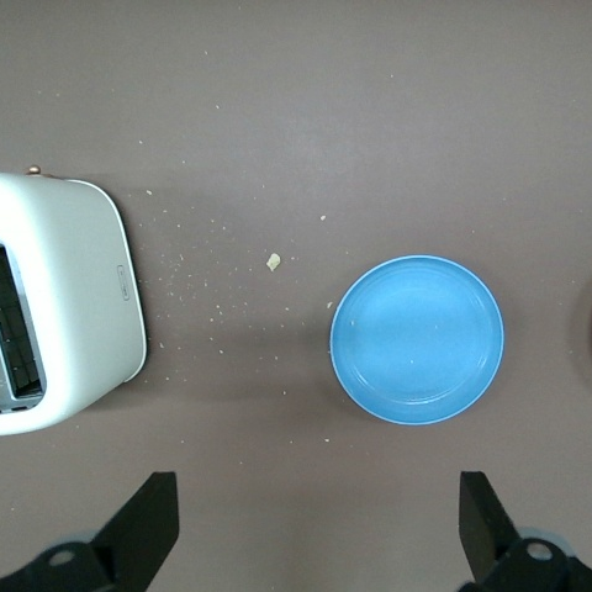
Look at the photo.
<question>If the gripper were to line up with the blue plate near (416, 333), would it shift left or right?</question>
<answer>right</answer>
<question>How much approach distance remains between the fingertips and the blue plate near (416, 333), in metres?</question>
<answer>~0.399m</answer>
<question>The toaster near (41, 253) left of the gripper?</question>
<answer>yep</answer>
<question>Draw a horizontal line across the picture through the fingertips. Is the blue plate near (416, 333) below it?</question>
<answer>nope</answer>
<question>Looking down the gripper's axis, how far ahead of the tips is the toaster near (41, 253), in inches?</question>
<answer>~9.0in</answer>
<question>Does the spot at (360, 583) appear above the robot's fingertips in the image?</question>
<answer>nope</answer>
